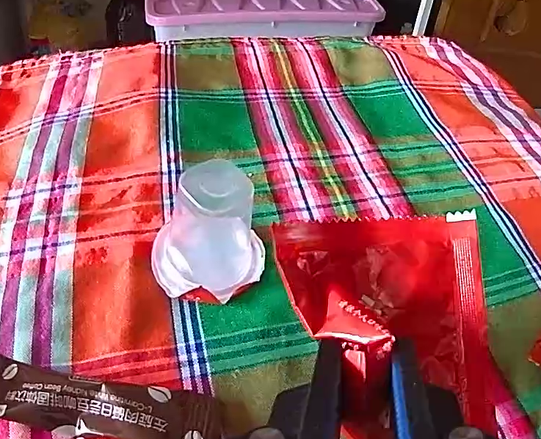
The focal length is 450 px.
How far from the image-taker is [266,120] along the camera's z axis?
0.26 meters

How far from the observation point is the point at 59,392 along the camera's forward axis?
13.3 centimetres

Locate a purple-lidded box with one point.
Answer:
(260, 5)

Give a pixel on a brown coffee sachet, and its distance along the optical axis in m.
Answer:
(92, 409), 0.132 m

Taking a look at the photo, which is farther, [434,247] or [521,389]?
[521,389]

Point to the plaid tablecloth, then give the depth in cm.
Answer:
(77, 141), 23.2 cm

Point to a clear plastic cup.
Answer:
(213,229)

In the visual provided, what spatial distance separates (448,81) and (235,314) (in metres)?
0.24

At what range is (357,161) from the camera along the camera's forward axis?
0.24 meters

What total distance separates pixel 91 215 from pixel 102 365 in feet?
0.25

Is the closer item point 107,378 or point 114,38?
point 107,378

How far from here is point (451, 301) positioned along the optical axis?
0.12 meters

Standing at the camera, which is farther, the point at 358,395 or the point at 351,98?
the point at 351,98

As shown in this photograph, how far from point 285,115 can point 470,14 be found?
3.425 ft

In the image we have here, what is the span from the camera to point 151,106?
251mm

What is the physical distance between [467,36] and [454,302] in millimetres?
1199

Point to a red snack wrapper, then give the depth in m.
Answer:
(385, 273), 0.119 m

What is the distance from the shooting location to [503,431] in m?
0.13

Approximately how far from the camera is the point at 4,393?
0.429ft

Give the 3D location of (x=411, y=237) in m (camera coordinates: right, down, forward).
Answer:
(0.039, 0.005, 0.120)

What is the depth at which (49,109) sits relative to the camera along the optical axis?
0.25m

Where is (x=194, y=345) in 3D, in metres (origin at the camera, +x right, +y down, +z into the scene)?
(-0.029, 0.045, 0.160)
